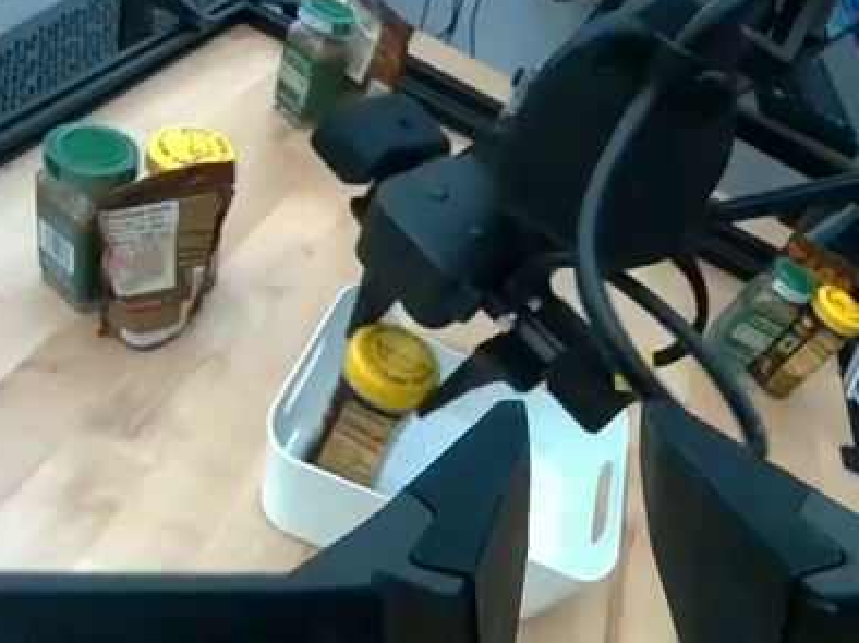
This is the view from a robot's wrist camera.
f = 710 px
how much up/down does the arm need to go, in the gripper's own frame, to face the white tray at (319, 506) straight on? Down: 156 mm.
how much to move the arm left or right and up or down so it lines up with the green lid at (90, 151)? Left: 239 mm; up: 12 mm.
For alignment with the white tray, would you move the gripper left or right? Left.
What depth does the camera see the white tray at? Roughly 358 mm.
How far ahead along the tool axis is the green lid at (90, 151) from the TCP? Roughly 285 mm.
